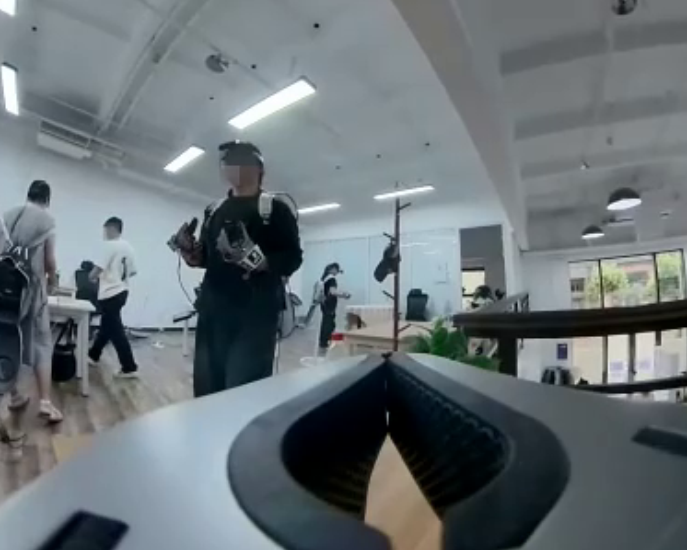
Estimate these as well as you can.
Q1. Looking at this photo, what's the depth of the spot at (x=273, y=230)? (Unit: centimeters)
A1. It's 129.0cm away.

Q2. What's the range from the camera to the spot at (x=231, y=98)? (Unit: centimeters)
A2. 318.1cm from the camera.

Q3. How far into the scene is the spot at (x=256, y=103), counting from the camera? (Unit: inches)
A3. That's 89.4in.

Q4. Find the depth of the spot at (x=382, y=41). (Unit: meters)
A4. The depth is 2.161m.

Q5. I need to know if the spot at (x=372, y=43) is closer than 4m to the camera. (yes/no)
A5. yes

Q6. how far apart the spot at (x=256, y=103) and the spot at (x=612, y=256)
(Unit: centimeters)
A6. I'd say 828.0cm.

